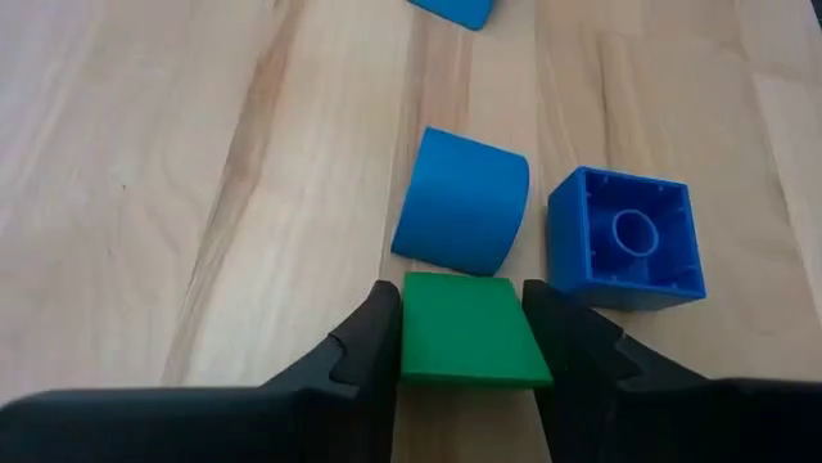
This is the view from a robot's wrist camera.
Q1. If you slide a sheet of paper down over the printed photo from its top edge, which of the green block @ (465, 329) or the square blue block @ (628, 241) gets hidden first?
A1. The square blue block.

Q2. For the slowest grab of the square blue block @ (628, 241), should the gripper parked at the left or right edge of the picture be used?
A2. Left.

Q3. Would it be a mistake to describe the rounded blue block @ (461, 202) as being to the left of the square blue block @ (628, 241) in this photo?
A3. No.

